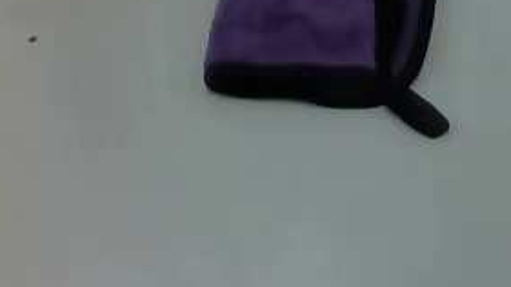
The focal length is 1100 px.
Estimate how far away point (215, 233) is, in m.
0.528
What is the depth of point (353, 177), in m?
0.546
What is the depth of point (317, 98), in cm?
56.7
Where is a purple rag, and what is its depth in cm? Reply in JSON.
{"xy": [322, 20], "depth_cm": 57.9}
